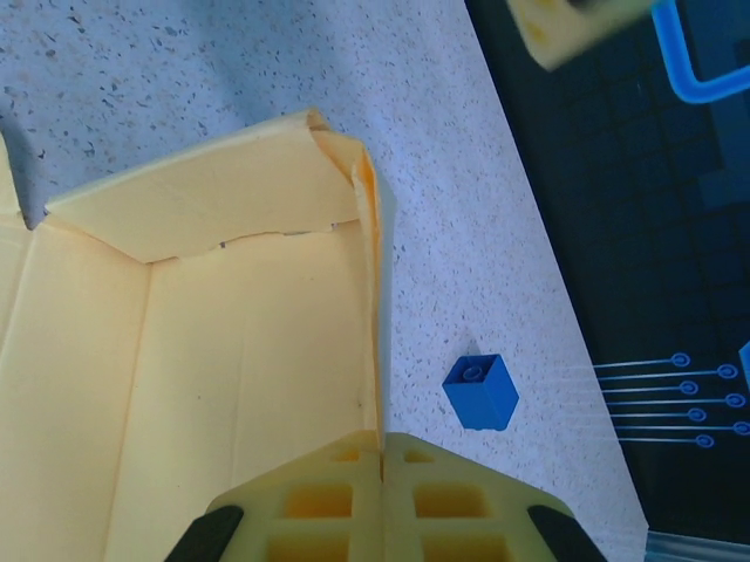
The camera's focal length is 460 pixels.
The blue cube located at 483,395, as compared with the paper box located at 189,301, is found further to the right in the image.
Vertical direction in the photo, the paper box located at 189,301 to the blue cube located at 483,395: down.
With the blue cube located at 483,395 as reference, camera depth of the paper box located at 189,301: closer.
